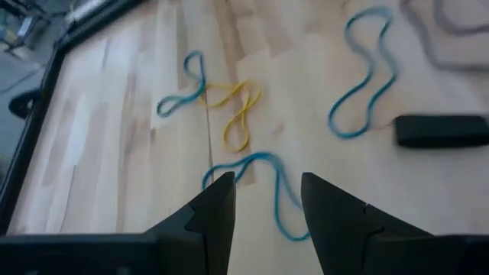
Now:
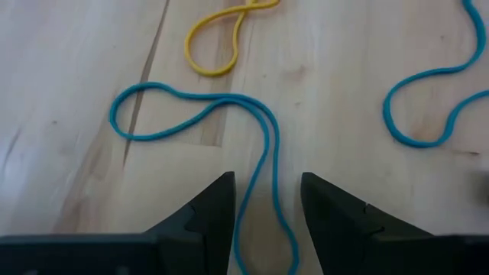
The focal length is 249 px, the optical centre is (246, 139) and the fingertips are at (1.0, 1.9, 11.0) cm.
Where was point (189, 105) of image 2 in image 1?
[235, 168]
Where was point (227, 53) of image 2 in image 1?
[243, 135]
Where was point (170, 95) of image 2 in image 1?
[225, 167]
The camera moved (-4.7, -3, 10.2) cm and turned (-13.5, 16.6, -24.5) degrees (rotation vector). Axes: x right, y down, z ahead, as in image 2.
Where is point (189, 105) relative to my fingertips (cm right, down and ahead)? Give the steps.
In image 1: (235, 168)
Lens distortion: small
With the camera's turn undone = (235, 168) rotated by (13.5, -16.6, 24.5) degrees = (162, 87)
Disparity in x = 162 - 189 = -27 px
Pixels from centre = 162 - 246 = -84 px
Depth = (focal length * move right - pixels from centre * move ahead) / disparity = (249 * (-4.7) - (-84) * 10.2) / (-27) = (-1170.3 - (-856.8)) / (-27) = -313.5 / (-27) = 11.6 cm
Right of the camera = (x - centre x) * depth / focal length = (189 - 246) * 11.6 / 249 = -2.7 cm
Down from the camera = (y - centre y) * depth / focal length = (105 - 139) * 11.6 / 249 = -1.6 cm
From the fingertips = (right, down, depth) - fingertips = (-2.7, -1.6, 11.6) - (1.0, 1.9, 11.0) = (-3.7, -3.5, 0.6) cm
Is that point where the fingertips would close? no
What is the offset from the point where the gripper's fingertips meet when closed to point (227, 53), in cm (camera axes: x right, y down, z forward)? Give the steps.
In image 1: (243, 135)
Lens distortion: small
With the camera's turn undone = (243, 135) rotated by (13.5, -16.6, 24.5) degrees = (184, 58)
Disparity in x = 184 - 227 = -43 px
Pixels from centre = 184 - 246 = -62 px
Depth = (focal length * move right - pixels from centre * move ahead) / disparity = (249 * (-4.7) - (-62) * 10.2) / (-43) = (-1170.3 - (-632.4)) / (-43) = -537.9 / (-43) = 12.5 cm
Right of the camera = (x - centre x) * depth / focal length = (227 - 246) * 12.5 / 249 = -1.0 cm
Down from the camera = (y - centre y) * depth / focal length = (53 - 139) * 12.5 / 249 = -4.3 cm
From the fingertips = (right, down, depth) - fingertips = (-1.0, -4.3, 12.5) - (1.0, 1.9, 11.0) = (-2.0, -6.2, 1.5) cm
Is that point where the fingertips would close? no
